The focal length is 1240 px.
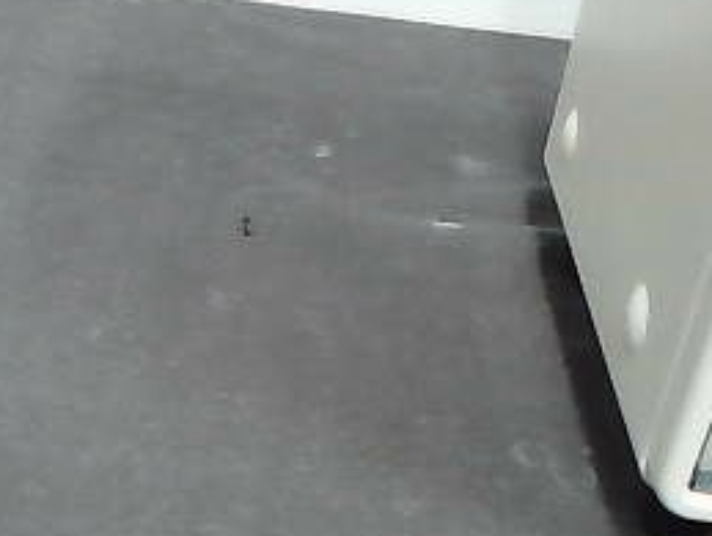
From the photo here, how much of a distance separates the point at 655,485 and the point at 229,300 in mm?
164

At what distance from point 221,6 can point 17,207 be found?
27.0 centimetres

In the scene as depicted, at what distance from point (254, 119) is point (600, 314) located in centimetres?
23.2

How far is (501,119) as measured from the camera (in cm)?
58.9

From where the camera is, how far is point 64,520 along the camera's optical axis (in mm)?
307

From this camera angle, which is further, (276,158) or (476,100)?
(476,100)

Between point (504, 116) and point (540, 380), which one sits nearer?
point (540, 380)

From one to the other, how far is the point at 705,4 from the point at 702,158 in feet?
0.124

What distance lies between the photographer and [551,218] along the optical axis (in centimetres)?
49.9

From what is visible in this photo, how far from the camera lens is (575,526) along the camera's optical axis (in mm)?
333

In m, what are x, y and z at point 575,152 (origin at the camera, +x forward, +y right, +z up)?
(0.422, 0.073, 0.038)

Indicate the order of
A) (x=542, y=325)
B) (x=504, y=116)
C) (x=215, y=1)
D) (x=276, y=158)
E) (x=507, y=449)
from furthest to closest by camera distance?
(x=215, y=1) > (x=504, y=116) > (x=276, y=158) > (x=542, y=325) > (x=507, y=449)

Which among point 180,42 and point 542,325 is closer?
point 542,325

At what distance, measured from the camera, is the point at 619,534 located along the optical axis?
1.092ft

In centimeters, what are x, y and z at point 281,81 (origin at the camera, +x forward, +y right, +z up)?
(60.1, -3.6, 8.9)

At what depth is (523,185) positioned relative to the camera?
0.527 m

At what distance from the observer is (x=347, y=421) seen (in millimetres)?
362

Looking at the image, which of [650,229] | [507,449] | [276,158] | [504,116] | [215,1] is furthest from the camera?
[215,1]

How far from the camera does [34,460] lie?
0.327m

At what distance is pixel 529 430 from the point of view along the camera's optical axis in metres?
0.369

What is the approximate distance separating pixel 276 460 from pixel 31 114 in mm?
249

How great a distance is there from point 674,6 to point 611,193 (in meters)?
0.061

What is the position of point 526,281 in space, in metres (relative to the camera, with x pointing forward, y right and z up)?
(0.452, 0.061, -0.005)
